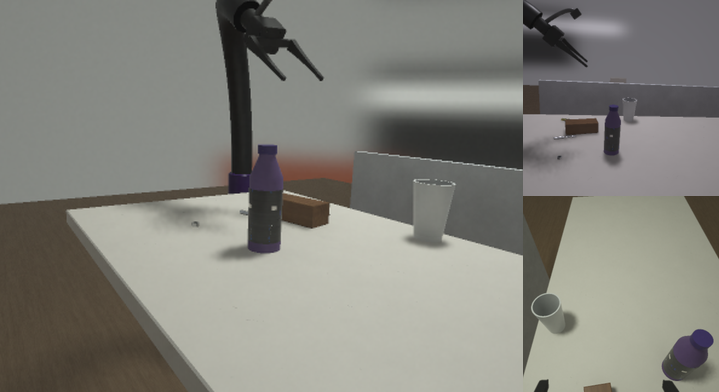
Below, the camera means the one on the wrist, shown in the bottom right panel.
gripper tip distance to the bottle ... 21.5 centimeters
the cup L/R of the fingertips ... left
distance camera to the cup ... 47.0 centimeters
